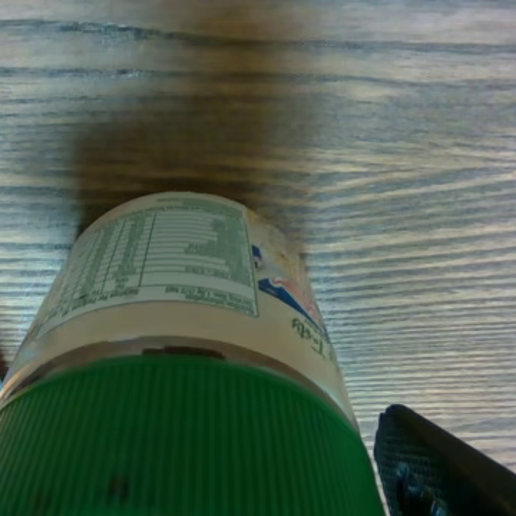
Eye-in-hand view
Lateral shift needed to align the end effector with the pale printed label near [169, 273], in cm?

Left: 0.4 cm.

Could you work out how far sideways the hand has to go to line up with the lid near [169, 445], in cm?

Left: 0.3 cm.

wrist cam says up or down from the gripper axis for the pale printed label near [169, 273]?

Up.

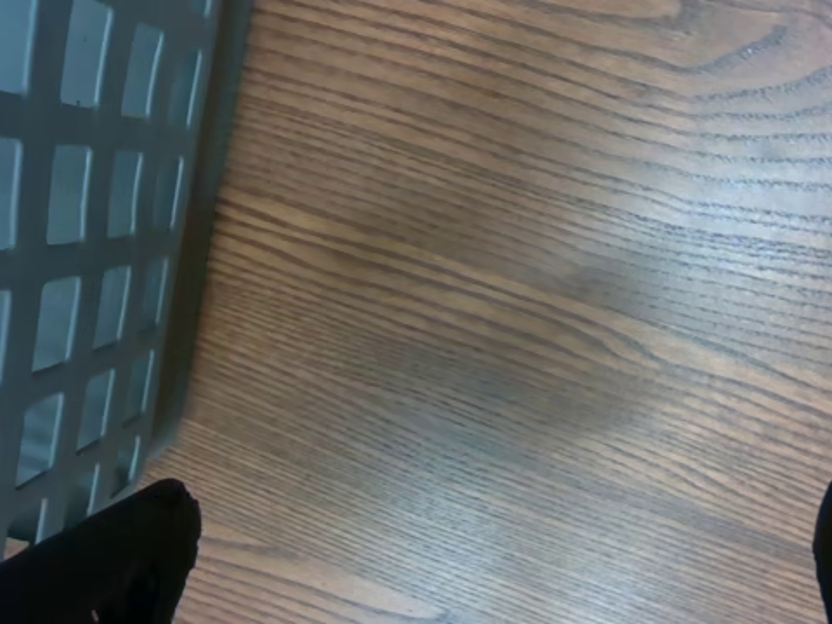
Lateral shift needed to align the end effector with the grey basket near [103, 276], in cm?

Left: 11.8 cm.

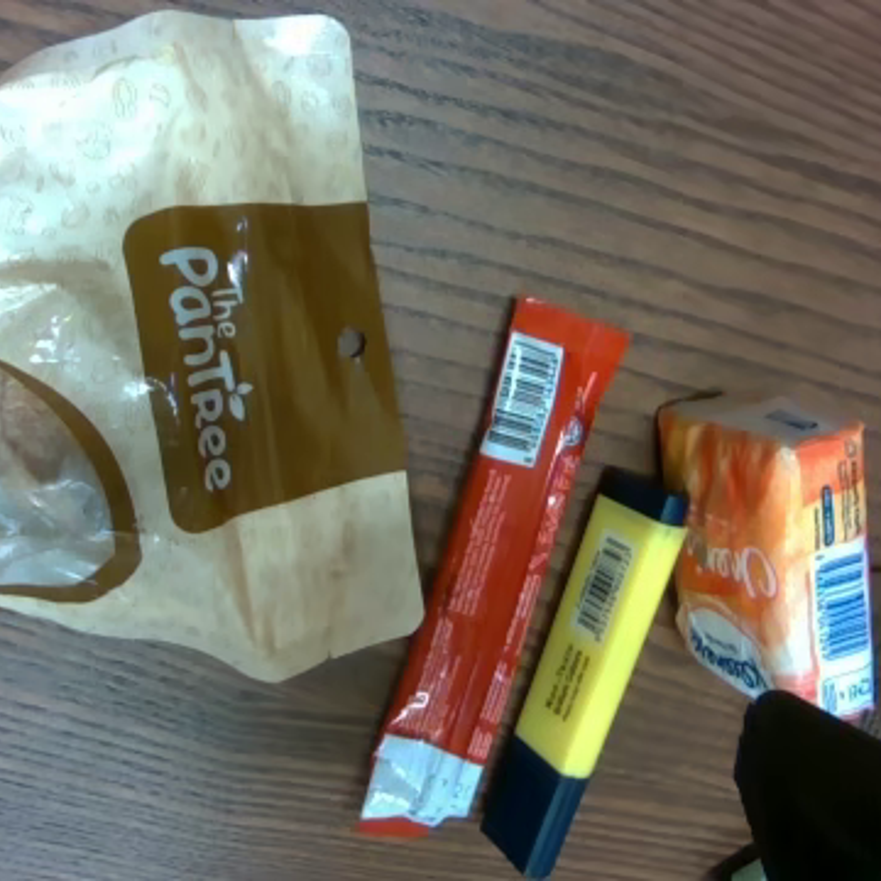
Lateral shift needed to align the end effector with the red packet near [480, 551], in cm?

Right: 3.1 cm.

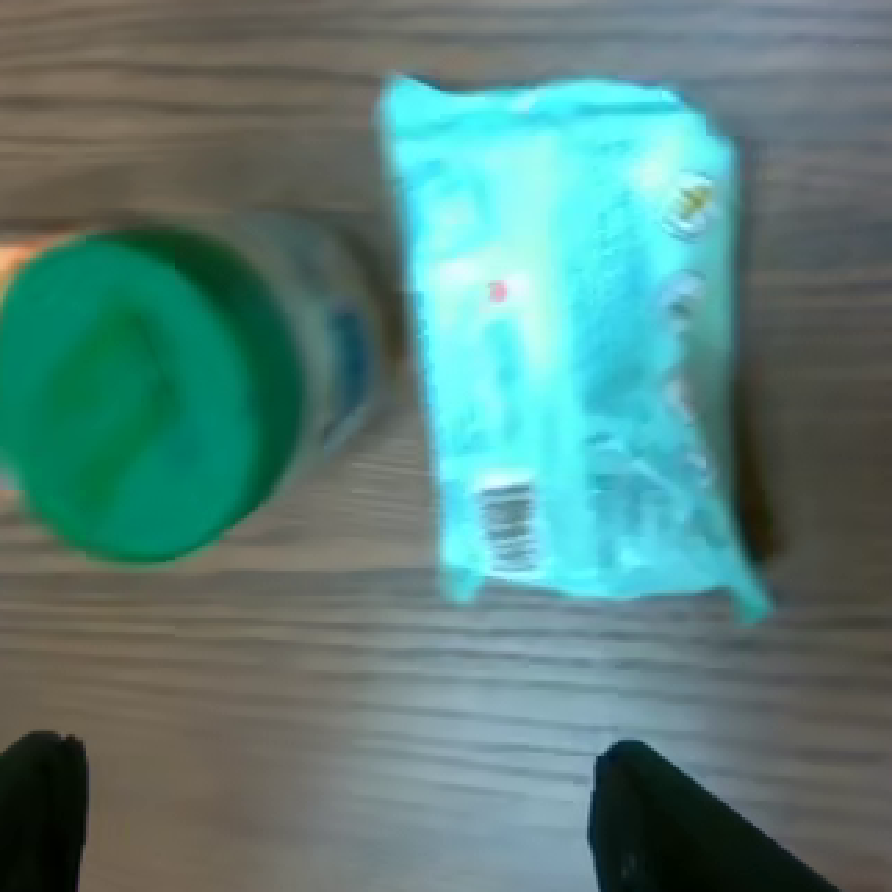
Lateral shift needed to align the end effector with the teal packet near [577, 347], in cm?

Right: 4.9 cm.

